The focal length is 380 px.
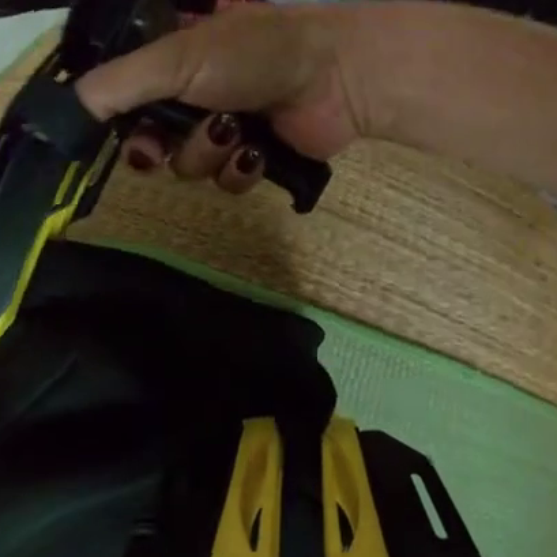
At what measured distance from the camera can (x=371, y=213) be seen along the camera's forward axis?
0.532 metres

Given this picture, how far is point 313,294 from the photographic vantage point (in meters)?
0.442

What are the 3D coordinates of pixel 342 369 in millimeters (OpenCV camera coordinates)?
(68, 94, 398)

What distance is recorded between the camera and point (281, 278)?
0.446m

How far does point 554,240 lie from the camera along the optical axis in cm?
62.6

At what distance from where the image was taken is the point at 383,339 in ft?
1.412

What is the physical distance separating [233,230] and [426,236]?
266mm

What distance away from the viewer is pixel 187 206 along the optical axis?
47.7cm

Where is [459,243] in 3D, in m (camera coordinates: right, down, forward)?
(0.261, -0.067, 0.547)

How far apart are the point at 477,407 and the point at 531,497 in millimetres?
145

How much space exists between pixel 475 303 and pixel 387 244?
0.146 m

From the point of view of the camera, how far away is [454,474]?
361 mm

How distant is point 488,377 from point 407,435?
15.0 centimetres

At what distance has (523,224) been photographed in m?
0.619

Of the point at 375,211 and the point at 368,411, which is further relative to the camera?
the point at 375,211

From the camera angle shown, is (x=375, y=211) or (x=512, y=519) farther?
(x=375, y=211)

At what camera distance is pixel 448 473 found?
1.186ft

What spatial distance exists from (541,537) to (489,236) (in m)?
0.454

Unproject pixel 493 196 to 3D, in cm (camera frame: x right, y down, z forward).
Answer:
(36.5, -16.9, 63.3)

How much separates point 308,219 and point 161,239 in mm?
179
